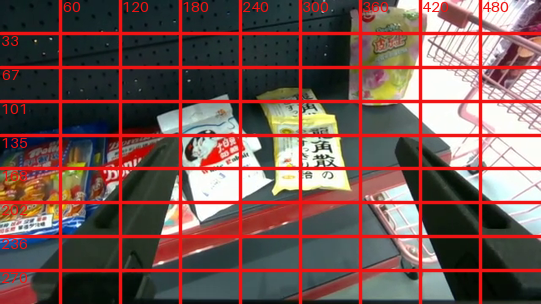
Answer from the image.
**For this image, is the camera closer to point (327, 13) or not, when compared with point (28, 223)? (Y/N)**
N

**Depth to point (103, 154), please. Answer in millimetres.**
511 mm

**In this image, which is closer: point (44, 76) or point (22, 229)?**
Point (22, 229)

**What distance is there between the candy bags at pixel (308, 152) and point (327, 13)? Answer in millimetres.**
300 mm

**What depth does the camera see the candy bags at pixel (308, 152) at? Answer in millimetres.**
505 mm

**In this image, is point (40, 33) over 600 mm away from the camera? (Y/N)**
N

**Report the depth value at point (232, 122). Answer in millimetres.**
521 mm

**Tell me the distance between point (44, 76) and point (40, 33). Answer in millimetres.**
75 mm

